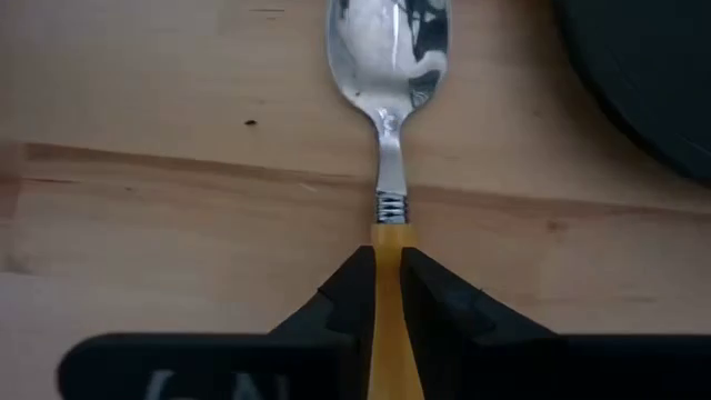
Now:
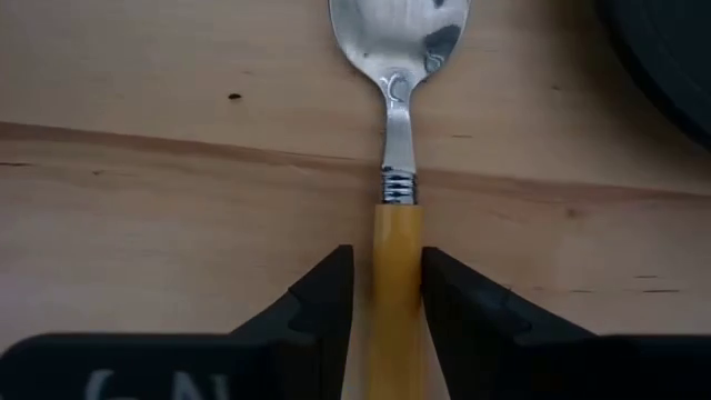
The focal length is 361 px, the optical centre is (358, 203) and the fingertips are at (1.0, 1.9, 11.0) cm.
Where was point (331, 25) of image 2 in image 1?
[329, 69]
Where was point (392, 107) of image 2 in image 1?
[384, 137]
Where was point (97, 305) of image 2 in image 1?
[138, 305]
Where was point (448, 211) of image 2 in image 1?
[440, 223]
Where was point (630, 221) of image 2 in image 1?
[606, 234]
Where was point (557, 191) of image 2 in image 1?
[539, 206]
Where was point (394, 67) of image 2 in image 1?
[385, 103]
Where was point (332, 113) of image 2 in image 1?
[334, 139]
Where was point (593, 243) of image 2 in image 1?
[573, 254]
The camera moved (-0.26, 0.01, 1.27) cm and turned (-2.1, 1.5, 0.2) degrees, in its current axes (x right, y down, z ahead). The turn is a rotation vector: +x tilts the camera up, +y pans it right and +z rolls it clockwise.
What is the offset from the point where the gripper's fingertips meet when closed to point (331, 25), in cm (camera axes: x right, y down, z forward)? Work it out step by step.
In image 1: (329, 69)
Lens distortion: small, but the parallax is too slight for a reliable depth
Estimated depth ≈ 10.0 cm
Right of the camera = (x − centre x) × depth / focal length = (331 − 358) × 10.0 / 361 = -0.7 cm
Down from the camera = (y − centre y) × depth / focal length = (25 − 203) × 10.0 / 361 = -4.9 cm
From the fingertips = (right, down, depth) − fingertips = (-0.7, -4.9, 10.0) − (1.0, 1.9, 11.0) = (-1.7, -6.8, -1.0) cm
Between the fingers? no
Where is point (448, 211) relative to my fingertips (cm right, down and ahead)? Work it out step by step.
In image 1: (440, 223)
Lens distortion: small
With the camera's turn undone = (440, 223) rotated by (2.1, -1.5, -0.2) degrees = (430, 209)
Shift in x = 430 − 448 = -18 px
Pixels from centre = 430 − 358 = 72 px
Depth = (focal length × move right − pixels from centre × move ahead) / shift = (361 × (-0.26) − 72 × 1.27) / (-18) = (-93.86 − 91.44) / (-18) = -185.3 / (-18) = 10.3 cm
Right of the camera = (x − centre x) × depth / focal length = (448 − 358) × 10.3 / 361 = 2.6 cm
Down from the camera = (y − centre y) × depth / focal length = (211 − 203) × 10.3 / 361 = 0.2 cm
From the fingertips = (right, down, depth) − fingertips = (2.6, 0.2, 10.3) − (1.0, 1.9, 11.0) = (1.6, -1.7, -0.7) cm
Between the fingers? maybe
